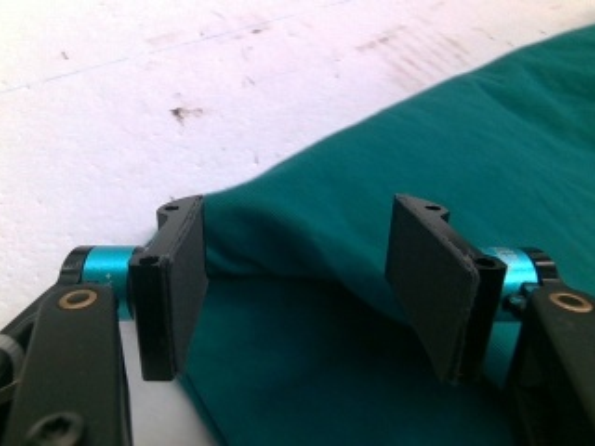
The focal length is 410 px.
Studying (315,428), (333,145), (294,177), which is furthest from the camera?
(333,145)

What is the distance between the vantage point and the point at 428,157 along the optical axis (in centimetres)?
18.0

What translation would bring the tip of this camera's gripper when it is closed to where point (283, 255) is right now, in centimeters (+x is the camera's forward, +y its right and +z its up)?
(0.9, -0.4, -0.2)

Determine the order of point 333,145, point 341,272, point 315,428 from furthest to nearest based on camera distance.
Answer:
point 333,145 > point 341,272 > point 315,428

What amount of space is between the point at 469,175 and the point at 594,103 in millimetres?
107

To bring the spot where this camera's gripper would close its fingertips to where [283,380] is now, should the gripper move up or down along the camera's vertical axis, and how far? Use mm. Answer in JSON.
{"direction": "down", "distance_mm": 31}

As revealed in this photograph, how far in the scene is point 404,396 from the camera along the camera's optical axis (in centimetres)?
10.5

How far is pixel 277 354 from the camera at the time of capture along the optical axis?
0.104 metres

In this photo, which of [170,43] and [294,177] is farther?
[170,43]

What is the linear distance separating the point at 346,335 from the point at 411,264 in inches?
1.21

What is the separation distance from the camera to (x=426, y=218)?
0.095m

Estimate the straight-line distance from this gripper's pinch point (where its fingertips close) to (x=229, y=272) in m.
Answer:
0.022

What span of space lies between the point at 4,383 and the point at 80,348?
0.70 inches

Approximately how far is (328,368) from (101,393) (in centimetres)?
6.9

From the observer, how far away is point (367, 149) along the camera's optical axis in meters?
0.173

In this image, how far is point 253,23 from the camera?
215 millimetres

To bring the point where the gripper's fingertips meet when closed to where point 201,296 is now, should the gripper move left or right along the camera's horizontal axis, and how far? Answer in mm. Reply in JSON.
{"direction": "left", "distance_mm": 23}

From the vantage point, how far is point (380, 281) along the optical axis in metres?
0.120

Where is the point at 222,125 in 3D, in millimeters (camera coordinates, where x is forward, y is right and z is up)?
(170, -32, 42)

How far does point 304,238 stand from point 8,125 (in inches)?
4.73

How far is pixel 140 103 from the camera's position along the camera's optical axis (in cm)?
16.5

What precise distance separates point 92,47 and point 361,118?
5.08 inches

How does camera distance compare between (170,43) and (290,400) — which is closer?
(290,400)

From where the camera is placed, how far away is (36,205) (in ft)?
0.424

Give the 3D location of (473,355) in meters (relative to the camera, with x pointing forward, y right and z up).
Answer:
(0.080, 0.034, -0.026)

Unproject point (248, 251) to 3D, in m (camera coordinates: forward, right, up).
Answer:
(0.123, -0.015, -0.009)

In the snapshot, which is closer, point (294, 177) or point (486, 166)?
point (294, 177)
